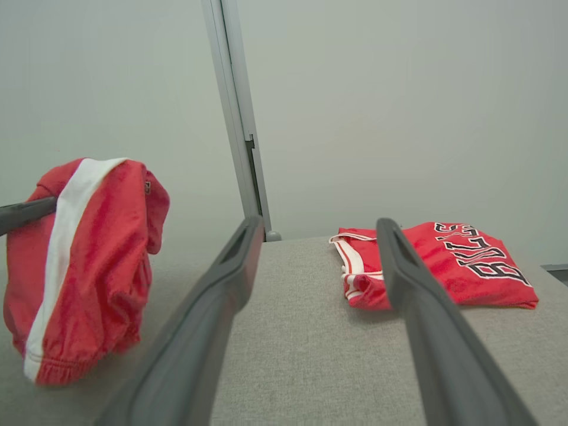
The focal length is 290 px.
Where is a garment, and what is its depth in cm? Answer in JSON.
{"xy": [76, 296], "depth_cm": 17.9}
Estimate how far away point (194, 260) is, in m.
0.435
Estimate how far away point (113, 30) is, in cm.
57.6
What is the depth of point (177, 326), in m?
0.065
